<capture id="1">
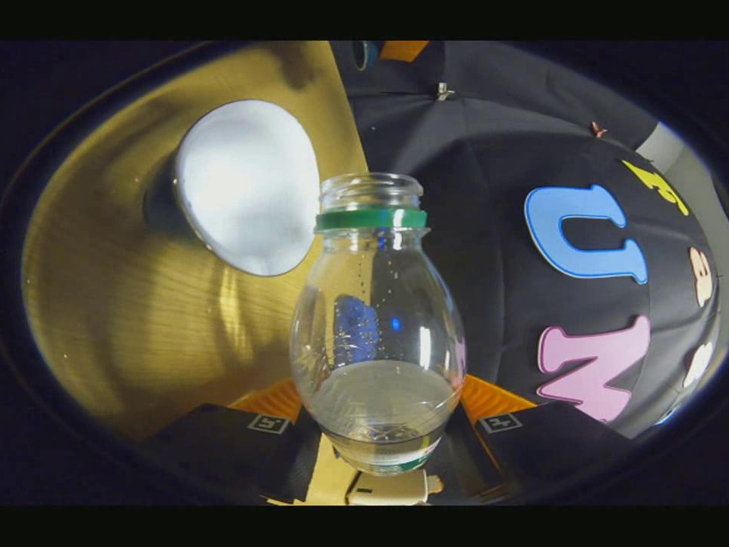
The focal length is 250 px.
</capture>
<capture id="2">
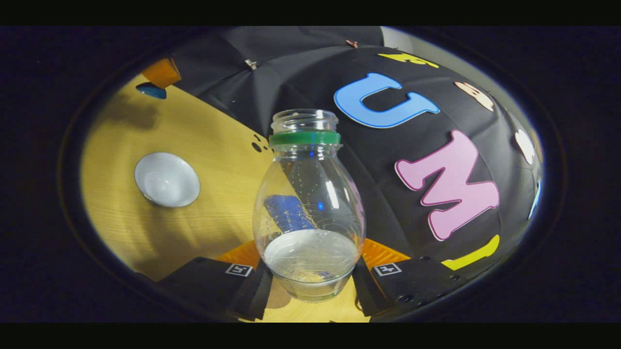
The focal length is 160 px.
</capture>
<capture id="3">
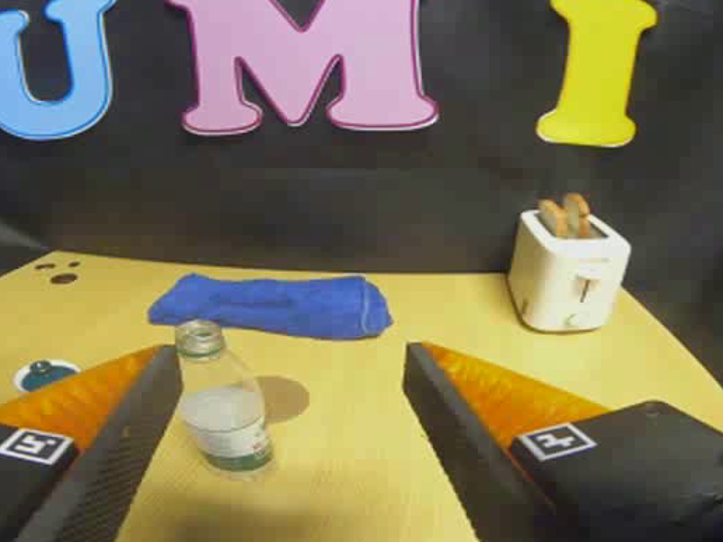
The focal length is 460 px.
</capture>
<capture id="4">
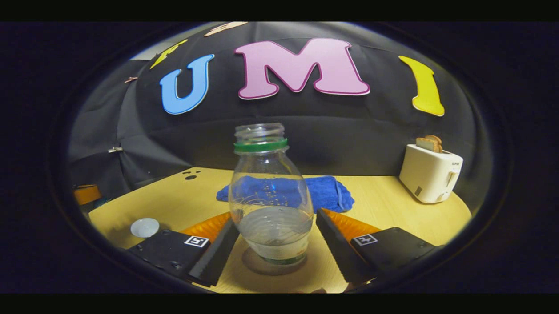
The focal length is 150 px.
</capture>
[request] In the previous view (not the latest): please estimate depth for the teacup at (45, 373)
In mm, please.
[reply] 438mm
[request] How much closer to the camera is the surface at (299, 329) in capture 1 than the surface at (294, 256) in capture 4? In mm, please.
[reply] 39mm
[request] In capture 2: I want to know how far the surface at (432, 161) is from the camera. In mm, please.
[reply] 359mm
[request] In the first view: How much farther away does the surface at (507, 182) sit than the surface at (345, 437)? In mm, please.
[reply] 331mm
